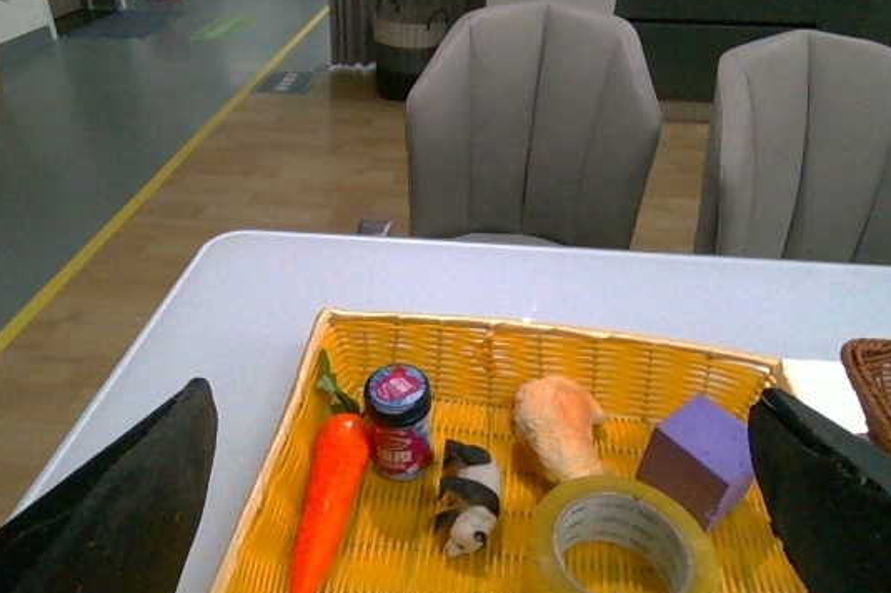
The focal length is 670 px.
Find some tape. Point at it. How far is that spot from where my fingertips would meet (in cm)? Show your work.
Where the fingertips would meet: pixel (473, 407), depth ~ 10.2 cm
Tape: pixel (622, 512), depth ~ 42.5 cm
Ahead = object depth - fingertip depth = 42.5 - 10.2 = 32.3 cm
Right of the fingertips ~ 12.4 cm
Down from the fingertips ~ 13.6 cm
Distance = sqrt(ahead**2 + right**2 + down**2) = sqrt(32.3**2 + 12.4**2 + 13.6**2) = 37.2 cm
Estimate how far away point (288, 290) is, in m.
0.735
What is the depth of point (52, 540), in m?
0.066
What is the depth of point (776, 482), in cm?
9.1
